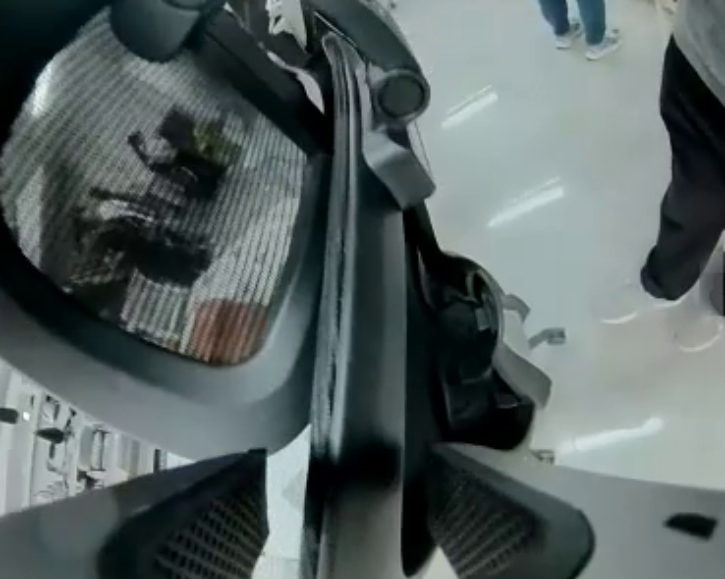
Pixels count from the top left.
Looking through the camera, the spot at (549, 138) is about 112.3 centimetres away.
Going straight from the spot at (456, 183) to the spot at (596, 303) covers 81.9 centimetres.
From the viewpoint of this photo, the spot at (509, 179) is 122.0 centimetres away.
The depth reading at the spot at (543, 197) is 111.8 centimetres.
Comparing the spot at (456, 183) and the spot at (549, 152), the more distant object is the spot at (456, 183).
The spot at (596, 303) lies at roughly 94.0 centimetres from the camera.
